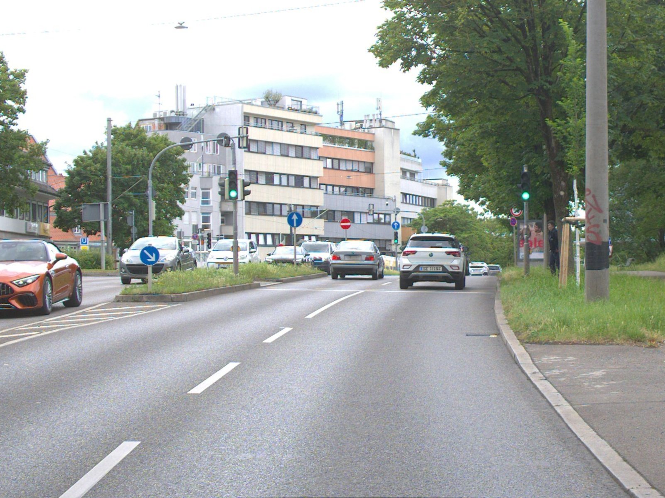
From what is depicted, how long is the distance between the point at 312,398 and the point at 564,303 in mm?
11756

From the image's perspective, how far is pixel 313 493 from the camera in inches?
324

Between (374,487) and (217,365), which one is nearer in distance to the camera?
(374,487)

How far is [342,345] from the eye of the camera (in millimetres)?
18833

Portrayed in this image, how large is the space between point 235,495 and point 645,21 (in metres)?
26.4

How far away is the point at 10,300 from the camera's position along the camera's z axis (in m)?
25.2

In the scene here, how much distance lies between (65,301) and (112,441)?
15895 mm

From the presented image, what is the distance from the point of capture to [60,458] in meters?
9.21

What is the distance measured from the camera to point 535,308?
78.1 ft

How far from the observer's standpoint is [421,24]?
110 ft

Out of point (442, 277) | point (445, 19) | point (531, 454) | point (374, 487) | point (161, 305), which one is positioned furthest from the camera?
point (442, 277)

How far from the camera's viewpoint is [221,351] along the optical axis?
1764cm

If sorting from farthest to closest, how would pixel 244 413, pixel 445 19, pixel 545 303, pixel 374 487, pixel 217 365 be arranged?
pixel 445 19, pixel 545 303, pixel 217 365, pixel 244 413, pixel 374 487

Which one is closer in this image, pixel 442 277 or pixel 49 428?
pixel 49 428

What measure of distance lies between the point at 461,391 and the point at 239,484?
5.57 m

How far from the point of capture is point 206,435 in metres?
10.5

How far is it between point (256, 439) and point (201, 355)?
267 inches

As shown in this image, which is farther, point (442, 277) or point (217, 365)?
point (442, 277)

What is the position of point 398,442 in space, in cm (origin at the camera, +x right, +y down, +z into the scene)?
(48, 139, 1033)

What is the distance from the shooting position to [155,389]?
13277mm

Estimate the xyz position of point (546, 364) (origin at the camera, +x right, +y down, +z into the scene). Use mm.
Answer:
(2425, 1302, 16103)

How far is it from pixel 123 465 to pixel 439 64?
2482 centimetres

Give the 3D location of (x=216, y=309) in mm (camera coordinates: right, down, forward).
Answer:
(-2181, 1131, 26818)
